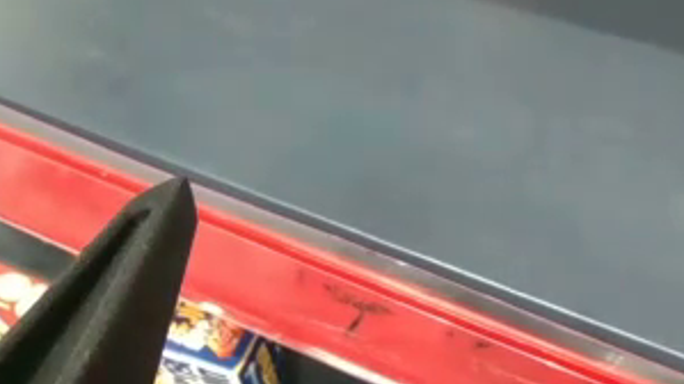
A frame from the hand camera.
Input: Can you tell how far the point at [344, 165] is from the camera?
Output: Around 279 mm.
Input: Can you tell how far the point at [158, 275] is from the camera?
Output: Around 110 mm.
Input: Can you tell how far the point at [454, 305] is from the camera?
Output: Around 248 mm.
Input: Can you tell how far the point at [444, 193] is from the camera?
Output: Around 265 mm.
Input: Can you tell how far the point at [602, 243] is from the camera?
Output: Around 245 mm.
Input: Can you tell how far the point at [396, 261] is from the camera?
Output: Around 250 mm.
